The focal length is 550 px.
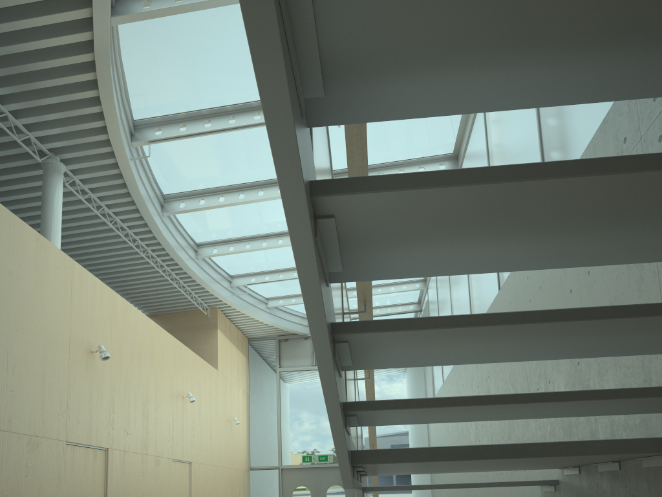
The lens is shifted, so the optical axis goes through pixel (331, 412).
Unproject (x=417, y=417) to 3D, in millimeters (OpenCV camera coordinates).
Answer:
(360, 17, 2273)

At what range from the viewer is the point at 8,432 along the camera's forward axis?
498cm

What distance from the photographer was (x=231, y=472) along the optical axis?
41.4 feet

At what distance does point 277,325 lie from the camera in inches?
541

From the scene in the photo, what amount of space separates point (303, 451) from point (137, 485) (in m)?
7.15

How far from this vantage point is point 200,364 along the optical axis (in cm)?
1066

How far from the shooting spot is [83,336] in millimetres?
6350

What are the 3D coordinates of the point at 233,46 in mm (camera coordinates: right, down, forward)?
(-998, -3729, 5599)

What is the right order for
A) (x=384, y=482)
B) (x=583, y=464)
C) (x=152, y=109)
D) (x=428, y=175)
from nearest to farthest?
(x=428, y=175), (x=583, y=464), (x=152, y=109), (x=384, y=482)

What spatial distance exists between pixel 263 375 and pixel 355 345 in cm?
1330

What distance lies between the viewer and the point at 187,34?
17.7ft

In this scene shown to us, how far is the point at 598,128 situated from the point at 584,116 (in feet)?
1.22

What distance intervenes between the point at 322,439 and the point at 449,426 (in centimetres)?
498

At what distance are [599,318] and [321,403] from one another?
13124 mm

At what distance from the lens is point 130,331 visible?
7.61 metres

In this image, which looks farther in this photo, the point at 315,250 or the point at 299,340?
the point at 299,340

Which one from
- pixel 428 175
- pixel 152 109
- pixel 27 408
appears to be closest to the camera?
pixel 428 175

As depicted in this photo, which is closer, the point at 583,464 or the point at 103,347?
the point at 583,464

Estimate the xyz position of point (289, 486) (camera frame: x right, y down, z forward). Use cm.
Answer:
(-108, 194, 1443)

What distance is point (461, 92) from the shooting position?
1083mm

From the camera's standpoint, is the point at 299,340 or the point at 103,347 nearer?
the point at 103,347

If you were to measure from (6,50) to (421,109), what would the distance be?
5.32 m

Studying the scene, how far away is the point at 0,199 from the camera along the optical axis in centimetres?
699
